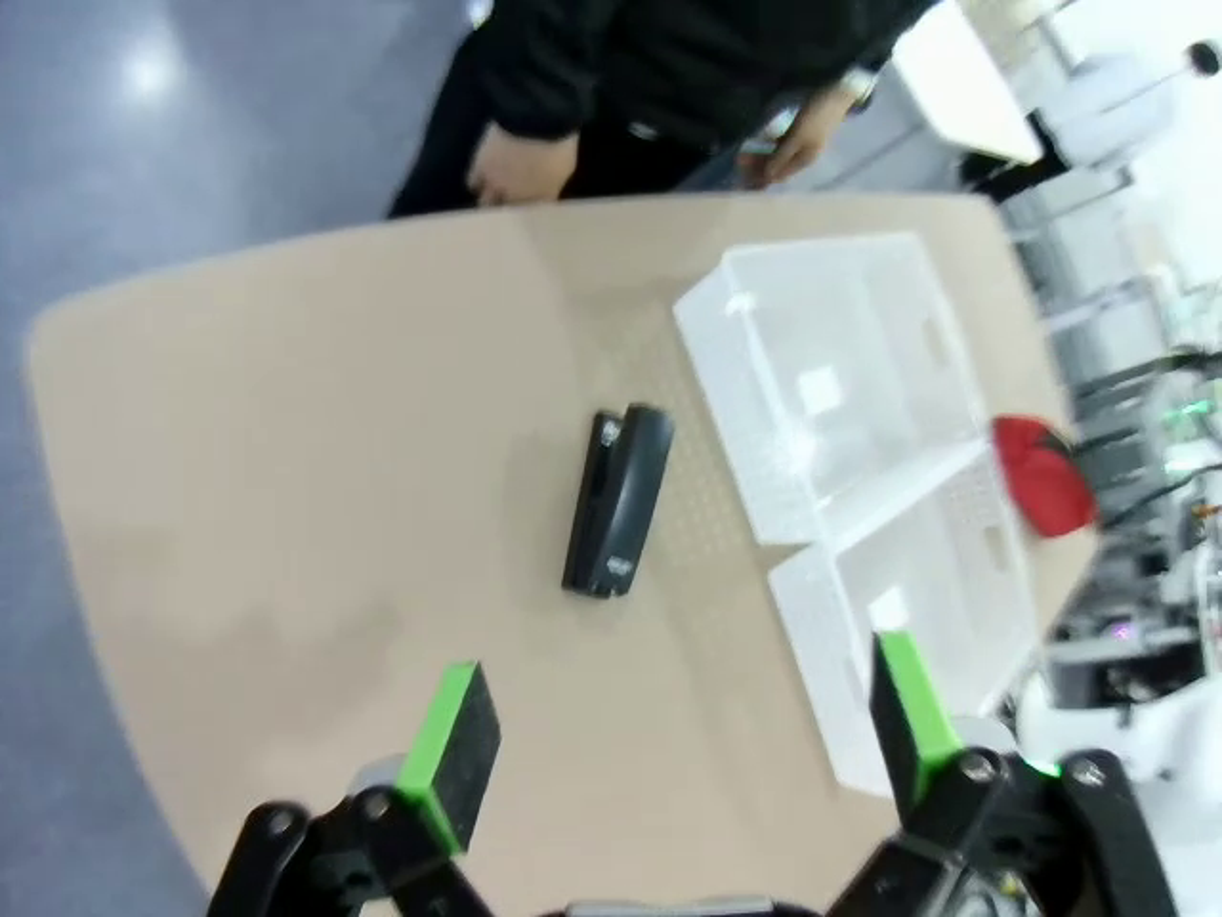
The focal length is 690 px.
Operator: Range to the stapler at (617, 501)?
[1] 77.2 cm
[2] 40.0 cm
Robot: 2
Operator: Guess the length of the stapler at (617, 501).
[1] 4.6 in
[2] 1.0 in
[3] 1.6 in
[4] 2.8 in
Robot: 1
